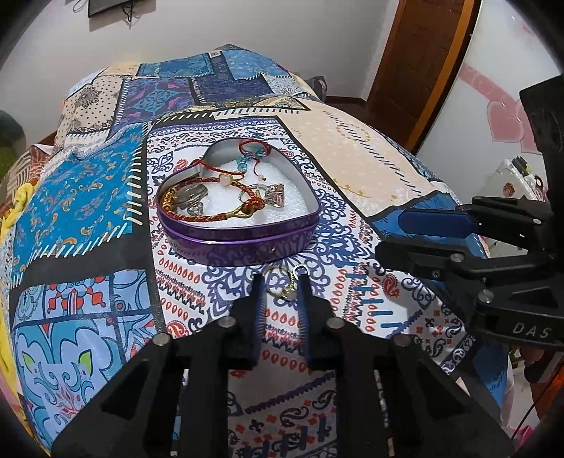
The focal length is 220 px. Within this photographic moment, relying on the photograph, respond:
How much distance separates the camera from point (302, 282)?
0.112 m

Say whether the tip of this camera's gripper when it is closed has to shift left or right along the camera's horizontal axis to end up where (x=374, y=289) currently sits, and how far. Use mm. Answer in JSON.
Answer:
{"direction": "right", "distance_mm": 59}

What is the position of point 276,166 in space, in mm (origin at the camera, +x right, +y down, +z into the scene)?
(-5, -46, 159)

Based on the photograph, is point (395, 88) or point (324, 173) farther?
point (395, 88)

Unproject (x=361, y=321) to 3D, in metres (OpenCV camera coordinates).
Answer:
(0.046, 0.055, 0.112)

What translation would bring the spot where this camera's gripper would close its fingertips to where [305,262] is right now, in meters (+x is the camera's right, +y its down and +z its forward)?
(0.015, -0.012, 0.008)

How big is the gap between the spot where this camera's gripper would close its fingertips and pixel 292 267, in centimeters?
1.2

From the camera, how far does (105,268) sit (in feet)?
0.367

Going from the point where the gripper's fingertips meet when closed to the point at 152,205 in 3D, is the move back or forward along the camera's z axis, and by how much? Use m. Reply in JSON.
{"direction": "forward", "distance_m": 0.026}

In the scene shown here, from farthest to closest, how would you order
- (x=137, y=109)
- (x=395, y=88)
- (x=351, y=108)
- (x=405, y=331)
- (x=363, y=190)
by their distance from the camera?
(x=351, y=108), (x=395, y=88), (x=137, y=109), (x=363, y=190), (x=405, y=331)

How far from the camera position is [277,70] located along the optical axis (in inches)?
22.75

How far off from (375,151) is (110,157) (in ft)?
1.158

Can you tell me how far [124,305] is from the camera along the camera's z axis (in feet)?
0.337

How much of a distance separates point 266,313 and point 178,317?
0.054 m

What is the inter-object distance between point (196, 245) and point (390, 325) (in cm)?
12.2

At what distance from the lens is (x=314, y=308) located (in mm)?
90

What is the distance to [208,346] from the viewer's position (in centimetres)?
6.4

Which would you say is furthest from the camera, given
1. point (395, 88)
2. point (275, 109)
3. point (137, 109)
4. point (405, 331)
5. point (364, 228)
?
point (395, 88)

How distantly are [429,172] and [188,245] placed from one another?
0.352m

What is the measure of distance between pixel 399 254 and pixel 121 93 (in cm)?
65.0

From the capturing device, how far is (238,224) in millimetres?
116

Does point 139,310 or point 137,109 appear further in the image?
point 137,109

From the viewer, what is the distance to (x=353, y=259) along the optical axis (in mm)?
140

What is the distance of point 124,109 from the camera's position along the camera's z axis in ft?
1.153

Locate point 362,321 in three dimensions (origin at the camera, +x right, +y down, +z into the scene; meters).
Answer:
(0.046, 0.055, 0.112)

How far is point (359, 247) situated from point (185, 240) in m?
0.115

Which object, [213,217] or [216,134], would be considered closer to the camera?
[213,217]
